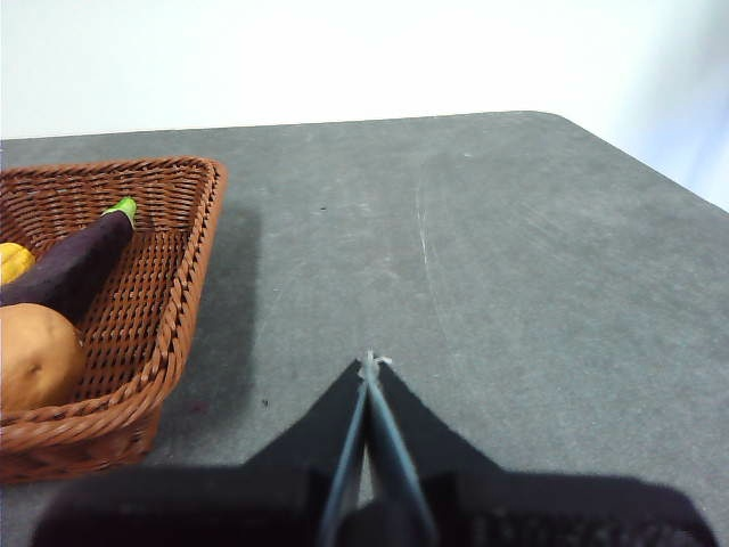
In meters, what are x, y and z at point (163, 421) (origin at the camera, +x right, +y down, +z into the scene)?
(-0.114, 0.081, 0.280)

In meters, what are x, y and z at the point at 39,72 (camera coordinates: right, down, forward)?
(-0.418, -0.250, 0.643)

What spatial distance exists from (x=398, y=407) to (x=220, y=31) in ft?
2.202

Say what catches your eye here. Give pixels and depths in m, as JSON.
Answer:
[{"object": "basket", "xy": [137, 296], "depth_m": 0.361}, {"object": "dark purple eggplant", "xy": [74, 264], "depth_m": 0.322}, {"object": "potato", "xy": [34, 356], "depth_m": 0.233}]

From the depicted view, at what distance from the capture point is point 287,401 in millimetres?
292

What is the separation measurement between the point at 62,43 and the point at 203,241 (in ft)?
1.595

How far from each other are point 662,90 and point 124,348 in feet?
2.740

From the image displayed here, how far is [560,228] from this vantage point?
469mm

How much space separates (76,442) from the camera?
7.71 inches

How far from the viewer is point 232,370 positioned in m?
0.312

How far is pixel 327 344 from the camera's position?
334mm

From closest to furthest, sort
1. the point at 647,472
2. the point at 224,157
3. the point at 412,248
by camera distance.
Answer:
the point at 647,472, the point at 412,248, the point at 224,157

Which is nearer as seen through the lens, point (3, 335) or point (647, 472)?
point (3, 335)

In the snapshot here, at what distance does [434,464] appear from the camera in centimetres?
8.0

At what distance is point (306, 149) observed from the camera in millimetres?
651

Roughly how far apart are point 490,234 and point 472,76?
14.55 inches

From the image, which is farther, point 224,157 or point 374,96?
point 374,96

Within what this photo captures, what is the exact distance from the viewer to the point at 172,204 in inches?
17.02
